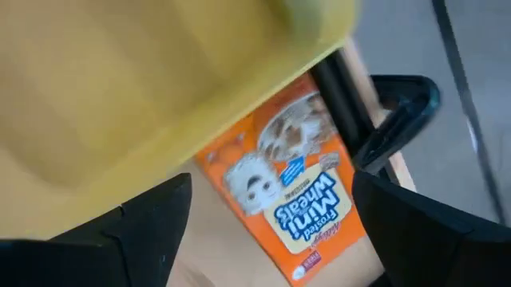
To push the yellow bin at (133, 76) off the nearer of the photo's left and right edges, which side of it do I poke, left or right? right
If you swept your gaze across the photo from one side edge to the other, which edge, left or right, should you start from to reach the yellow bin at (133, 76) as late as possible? right
